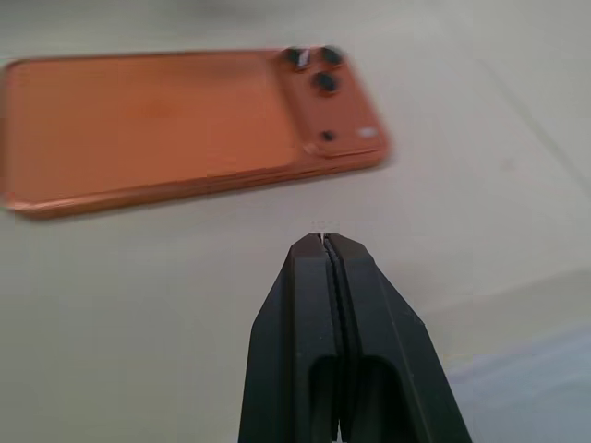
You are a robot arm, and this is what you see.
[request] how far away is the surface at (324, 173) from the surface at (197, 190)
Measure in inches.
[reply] Around 3.3 inches.
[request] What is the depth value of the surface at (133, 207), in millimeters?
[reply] Around 211 millimeters.
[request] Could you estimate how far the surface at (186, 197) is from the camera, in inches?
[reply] 8.6 inches, roughly.
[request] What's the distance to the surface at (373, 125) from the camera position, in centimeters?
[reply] It's about 26.2 centimeters away.
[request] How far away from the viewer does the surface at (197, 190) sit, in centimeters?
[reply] 21.9 centimeters.
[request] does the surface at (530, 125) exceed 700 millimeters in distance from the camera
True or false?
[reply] False
